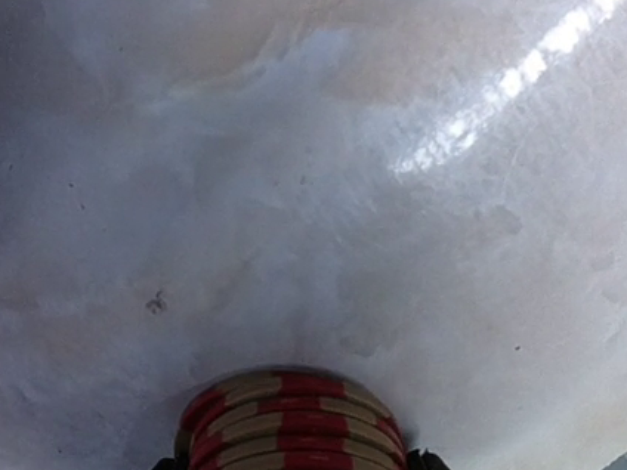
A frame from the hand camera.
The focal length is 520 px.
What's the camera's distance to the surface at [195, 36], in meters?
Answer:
0.066 m
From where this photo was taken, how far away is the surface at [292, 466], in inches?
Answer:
2.8 in
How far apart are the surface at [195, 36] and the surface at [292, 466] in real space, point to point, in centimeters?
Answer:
6.2 cm
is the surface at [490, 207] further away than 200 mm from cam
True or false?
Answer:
false
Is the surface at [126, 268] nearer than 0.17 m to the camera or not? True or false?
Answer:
true
